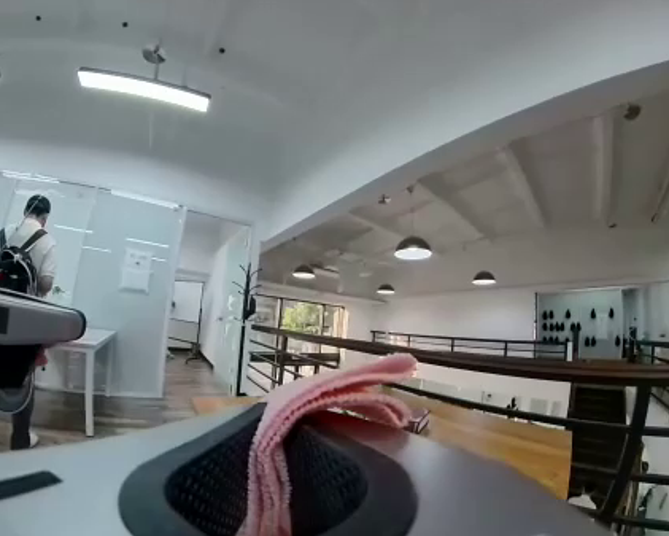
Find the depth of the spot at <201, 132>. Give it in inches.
100.4 in.
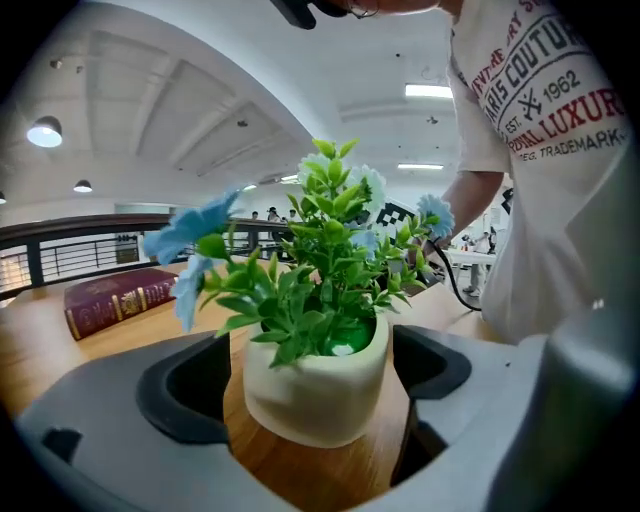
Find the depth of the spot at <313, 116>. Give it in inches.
59.1 in.
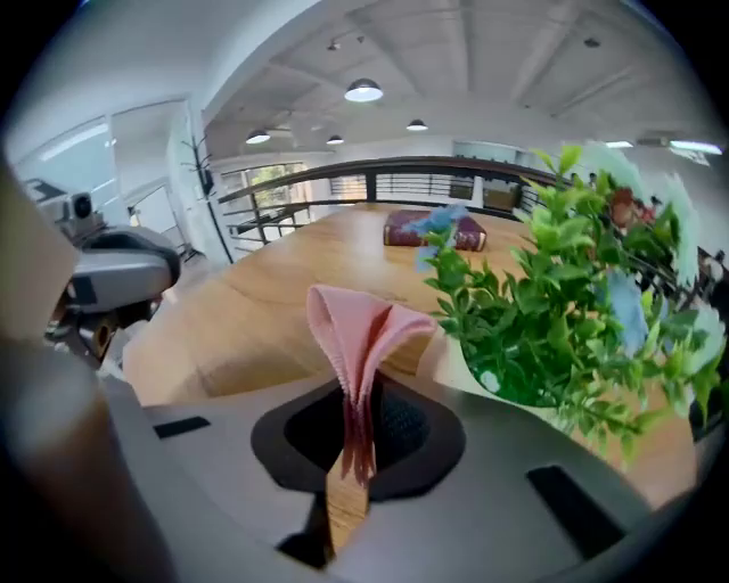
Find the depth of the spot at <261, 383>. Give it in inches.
5.5 in.
